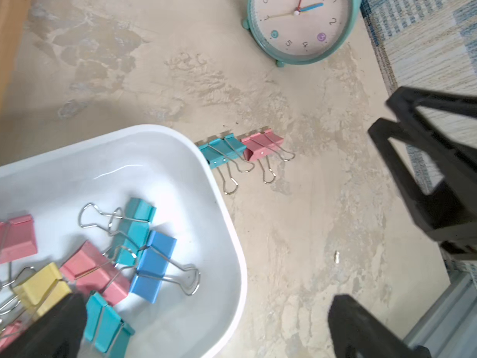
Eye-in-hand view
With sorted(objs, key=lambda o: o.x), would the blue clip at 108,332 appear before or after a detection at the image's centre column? before
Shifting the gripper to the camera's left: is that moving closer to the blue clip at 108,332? yes
